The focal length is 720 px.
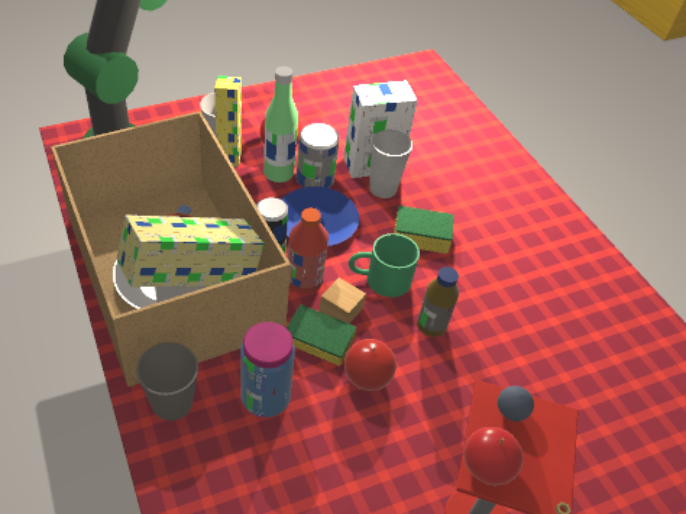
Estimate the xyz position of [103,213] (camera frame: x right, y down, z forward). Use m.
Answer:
(-0.437, -0.079, 1.287)

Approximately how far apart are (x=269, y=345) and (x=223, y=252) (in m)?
0.176

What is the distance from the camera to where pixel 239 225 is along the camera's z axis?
1123 mm

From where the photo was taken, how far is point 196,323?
103.0cm

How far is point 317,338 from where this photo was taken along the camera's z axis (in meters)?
1.128

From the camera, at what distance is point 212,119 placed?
1.395m

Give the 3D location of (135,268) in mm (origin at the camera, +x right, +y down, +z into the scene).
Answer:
(-292, 16, 997)

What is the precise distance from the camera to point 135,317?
956mm

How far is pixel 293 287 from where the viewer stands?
1215mm

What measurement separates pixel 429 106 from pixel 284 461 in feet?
2.907

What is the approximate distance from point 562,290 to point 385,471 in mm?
473

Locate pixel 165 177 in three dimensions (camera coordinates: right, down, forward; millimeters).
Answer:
(-326, -147, 1307)

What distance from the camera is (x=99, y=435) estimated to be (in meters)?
1.697

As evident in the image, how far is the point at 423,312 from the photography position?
116.5 cm

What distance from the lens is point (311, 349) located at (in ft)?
3.702
